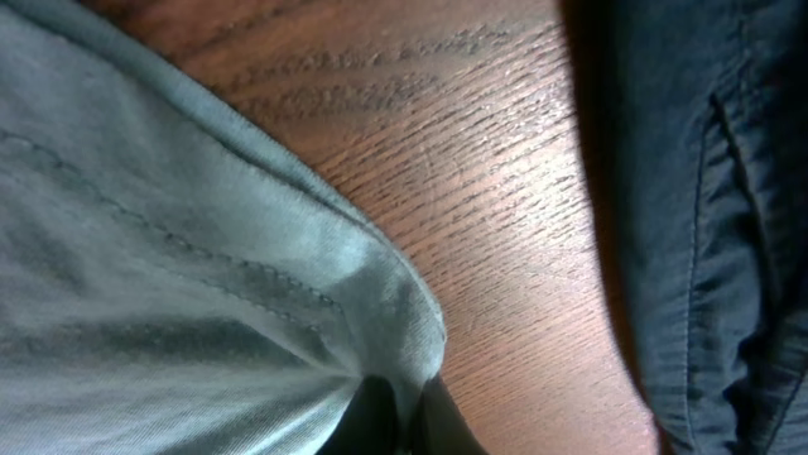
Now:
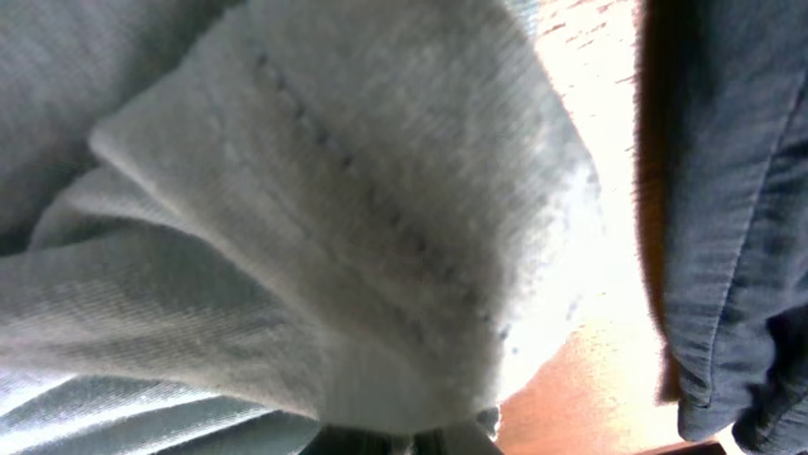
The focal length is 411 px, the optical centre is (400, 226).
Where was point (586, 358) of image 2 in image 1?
[590, 437]
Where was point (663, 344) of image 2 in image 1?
[650, 415]
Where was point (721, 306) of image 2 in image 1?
[685, 386]
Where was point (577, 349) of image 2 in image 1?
[582, 430]
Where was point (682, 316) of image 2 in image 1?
[659, 395]
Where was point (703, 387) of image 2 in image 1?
[690, 449]
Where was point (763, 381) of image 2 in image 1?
[734, 438]
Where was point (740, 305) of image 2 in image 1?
[698, 385]
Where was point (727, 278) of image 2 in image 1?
[684, 366]
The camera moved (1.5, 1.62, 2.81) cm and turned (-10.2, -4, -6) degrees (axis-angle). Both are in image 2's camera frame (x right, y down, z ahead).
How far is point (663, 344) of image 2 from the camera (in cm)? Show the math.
Same point in image 1: (650, 415)
Lens distortion: small
With the camera's turn undone = (650, 415) rotated by (10.2, 4, 6) degrees = (655, 364)
Parallax in y = 364 - 344 = 20 px
Pixels from centre = 364 - 226 = 138 px
Depth = (focal length * move down - pixels from centre * move ahead) / parallax = (411 * 1.62 - 138 * 2.81) / 20 = (665.82 - 387.78) / 20 = 278.04 / 20 = 13.9 cm
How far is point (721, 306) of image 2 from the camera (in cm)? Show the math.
Same point in image 1: (685, 386)
Lens distortion: small
With the camera's turn undone = (685, 386) rotated by (10.2, 4, 6) degrees = (696, 342)
Parallax in y = 342 - 306 = 36 px
Pixels from centre = 342 - 226 = 116 px
Depth = (focal length * move down - pixels from centre * move ahead) / parallax = (411 * 1.62 - 116 * 2.81) / 36 = (665.82 - 325.96) / 36 = 339.86 / 36 = 9.4 cm
